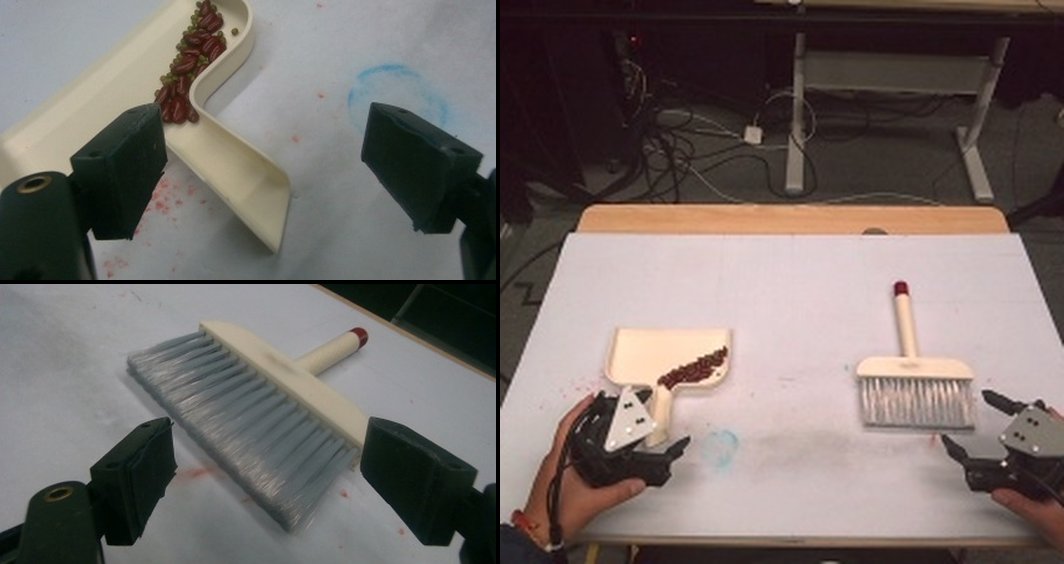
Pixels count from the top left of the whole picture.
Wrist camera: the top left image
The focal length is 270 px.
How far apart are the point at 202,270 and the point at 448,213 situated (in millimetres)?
95

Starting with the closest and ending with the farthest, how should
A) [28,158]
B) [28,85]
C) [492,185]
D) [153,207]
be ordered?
[492,185], [153,207], [28,158], [28,85]

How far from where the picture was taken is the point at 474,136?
11.9 cm

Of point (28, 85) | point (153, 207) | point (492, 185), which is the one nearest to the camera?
point (492, 185)

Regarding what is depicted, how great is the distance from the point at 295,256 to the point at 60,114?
17.5 centimetres

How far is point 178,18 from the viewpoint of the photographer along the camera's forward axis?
200 mm

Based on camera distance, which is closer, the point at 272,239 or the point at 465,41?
the point at 272,239

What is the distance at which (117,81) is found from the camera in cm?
18.4

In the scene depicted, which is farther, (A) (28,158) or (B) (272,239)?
(A) (28,158)

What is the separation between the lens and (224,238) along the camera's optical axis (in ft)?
0.403

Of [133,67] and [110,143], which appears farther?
[133,67]

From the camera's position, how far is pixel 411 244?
10.6 cm

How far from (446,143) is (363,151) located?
0.032 metres

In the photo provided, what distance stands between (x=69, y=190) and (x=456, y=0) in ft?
0.684

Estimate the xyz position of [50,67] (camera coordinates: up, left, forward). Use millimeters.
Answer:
(56, 154, 208)

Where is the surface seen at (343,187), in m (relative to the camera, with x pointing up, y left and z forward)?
(-0.021, -0.043, 0.121)

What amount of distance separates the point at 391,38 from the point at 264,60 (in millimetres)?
74

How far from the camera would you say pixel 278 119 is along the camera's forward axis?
0.473ft

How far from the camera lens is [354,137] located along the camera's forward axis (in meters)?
0.131

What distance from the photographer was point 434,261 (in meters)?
0.102

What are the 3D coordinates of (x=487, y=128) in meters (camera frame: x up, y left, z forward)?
(0.005, -0.107, 0.119)

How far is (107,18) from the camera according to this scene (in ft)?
0.727

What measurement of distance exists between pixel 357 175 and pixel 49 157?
17.9 cm
